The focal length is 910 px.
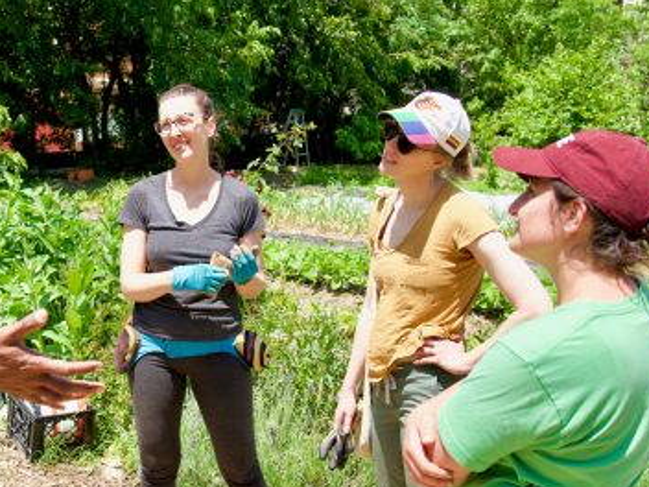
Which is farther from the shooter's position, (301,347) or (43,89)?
(43,89)

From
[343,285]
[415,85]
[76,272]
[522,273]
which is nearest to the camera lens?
[522,273]

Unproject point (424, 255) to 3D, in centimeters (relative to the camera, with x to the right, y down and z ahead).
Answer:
(31, 4, 293)

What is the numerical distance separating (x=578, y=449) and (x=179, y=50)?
16501 mm

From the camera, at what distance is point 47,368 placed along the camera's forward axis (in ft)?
5.75

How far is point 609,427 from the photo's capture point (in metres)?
1.81

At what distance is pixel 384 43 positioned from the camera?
75.3 feet

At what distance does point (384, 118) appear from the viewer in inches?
120

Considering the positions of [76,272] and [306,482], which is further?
[76,272]

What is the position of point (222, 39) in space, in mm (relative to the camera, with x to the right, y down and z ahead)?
(-1980, -3946, 17511)

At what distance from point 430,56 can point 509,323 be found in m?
21.0

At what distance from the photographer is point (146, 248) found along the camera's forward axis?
339 centimetres

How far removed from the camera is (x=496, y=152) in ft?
7.42

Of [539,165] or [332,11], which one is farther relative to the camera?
[332,11]

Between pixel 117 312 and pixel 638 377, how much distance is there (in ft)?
12.7

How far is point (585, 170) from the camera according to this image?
74.1 inches

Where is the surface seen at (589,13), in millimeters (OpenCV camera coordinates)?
(6470, -5653, 23150)

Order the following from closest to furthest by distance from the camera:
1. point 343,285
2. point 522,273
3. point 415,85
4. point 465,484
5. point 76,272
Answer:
point 465,484, point 522,273, point 76,272, point 343,285, point 415,85

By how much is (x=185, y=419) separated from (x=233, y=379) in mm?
1312

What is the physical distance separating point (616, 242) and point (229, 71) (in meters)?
16.6

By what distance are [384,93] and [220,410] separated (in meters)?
19.6

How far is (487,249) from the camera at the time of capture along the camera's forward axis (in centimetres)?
284

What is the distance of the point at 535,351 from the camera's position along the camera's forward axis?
5.81 feet
